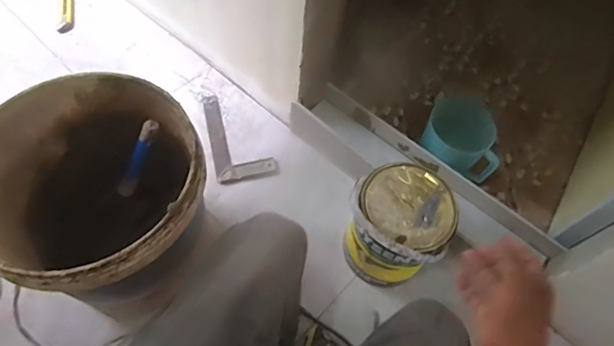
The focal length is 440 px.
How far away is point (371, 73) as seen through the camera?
1.087 m

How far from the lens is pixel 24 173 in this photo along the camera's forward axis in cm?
68.5

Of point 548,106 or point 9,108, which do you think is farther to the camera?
point 548,106

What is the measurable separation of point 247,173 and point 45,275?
49.4cm

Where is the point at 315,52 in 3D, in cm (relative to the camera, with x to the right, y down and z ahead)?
(1.6, -22.8, 82.5)

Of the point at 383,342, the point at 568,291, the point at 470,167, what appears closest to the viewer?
the point at 383,342

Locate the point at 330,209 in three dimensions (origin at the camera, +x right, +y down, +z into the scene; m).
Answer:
(0.051, 0.079, 0.961)

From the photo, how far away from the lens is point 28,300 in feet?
2.681

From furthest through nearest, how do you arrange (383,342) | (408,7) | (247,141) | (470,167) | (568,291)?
(408,7) → (247,141) → (470,167) → (568,291) → (383,342)

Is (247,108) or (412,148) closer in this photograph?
(412,148)

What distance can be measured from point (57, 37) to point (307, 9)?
0.757m

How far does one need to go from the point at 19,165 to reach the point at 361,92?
73.3cm

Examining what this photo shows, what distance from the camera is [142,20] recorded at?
117.2 centimetres

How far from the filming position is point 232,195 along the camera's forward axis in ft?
3.098

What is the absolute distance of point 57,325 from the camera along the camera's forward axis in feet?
2.627

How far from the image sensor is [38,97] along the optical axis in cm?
64.5

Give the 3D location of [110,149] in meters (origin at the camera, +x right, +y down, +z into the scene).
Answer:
(-0.345, -0.042, 0.778)

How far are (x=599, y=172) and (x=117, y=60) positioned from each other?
111.9 cm

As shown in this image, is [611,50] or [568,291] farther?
[611,50]

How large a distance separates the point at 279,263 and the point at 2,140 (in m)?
0.434

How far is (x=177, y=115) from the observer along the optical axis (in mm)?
652

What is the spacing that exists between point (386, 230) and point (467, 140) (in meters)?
0.313

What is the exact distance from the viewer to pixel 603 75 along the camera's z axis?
1163 mm
